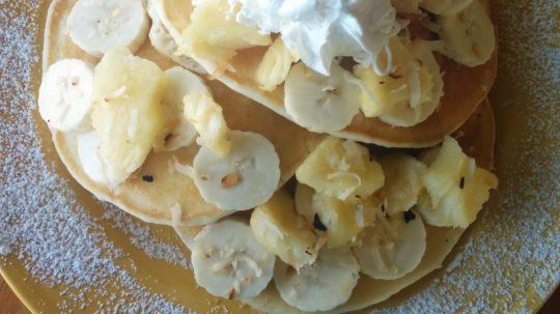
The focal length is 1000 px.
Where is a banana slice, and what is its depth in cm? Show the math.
Pixel: (402, 85)
Edges: (371, 117), (432, 52)
Span in the image = sqrt((432 - 371)**2 + (117 - 52)**2) = 89 px
Real span ~ 3.5 cm
Distance from the camera = focal length * real span / span in the image = 1000 * 3.5 / 89 = 39.3 cm
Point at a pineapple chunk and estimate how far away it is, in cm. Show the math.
Pixel: (128, 109)
Edges: (124, 48), (129, 175)
Span in the image = sqrt((129 - 124)**2 + (175 - 48)**2) = 127 px
Real span ~ 5.2 cm
Distance from the camera = focal length * real span / span in the image = 1000 * 5.2 / 127 = 40.9 cm
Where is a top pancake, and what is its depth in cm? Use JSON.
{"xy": [249, 58], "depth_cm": 40.5}
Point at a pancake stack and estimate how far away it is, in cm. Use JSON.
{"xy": [267, 111], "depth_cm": 42.7}
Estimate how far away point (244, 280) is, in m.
0.42
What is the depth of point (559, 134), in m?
0.44
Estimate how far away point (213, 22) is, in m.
0.39
